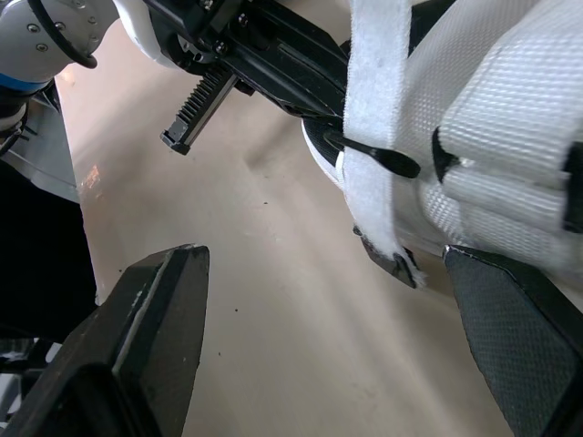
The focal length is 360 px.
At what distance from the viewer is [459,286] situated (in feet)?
0.30

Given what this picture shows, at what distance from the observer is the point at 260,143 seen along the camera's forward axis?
19.1cm

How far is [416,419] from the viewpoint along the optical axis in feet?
0.35

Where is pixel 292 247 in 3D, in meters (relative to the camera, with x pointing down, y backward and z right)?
(0.012, -0.154, 0.000)

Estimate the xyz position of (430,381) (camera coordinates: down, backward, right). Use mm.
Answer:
(50, -109, 43)

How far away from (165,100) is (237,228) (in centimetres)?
14.0

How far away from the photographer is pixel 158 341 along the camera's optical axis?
6.1 centimetres

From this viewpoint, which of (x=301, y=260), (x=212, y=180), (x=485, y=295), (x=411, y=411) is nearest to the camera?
(x=485, y=295)

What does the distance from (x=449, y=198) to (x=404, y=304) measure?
0.173 feet

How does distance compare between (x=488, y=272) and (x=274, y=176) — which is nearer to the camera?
(x=488, y=272)

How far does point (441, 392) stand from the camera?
10.6 cm

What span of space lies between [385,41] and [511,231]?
48mm

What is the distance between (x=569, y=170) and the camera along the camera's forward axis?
0.06 metres

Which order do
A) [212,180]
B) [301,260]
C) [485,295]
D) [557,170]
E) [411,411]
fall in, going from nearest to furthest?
1. [557,170]
2. [485,295]
3. [411,411]
4. [301,260]
5. [212,180]

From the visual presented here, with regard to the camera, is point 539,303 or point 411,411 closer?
point 539,303

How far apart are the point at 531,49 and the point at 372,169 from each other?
38 mm

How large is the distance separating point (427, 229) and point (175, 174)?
0.16 metres

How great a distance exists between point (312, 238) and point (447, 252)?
0.209ft

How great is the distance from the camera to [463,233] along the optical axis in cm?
8.6

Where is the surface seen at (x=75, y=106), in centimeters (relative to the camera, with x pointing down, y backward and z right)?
(-10.7, -33.6, -20.7)

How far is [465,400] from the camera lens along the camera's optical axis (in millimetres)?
103

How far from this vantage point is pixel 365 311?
12.7 cm

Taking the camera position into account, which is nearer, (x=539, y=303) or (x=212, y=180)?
(x=539, y=303)
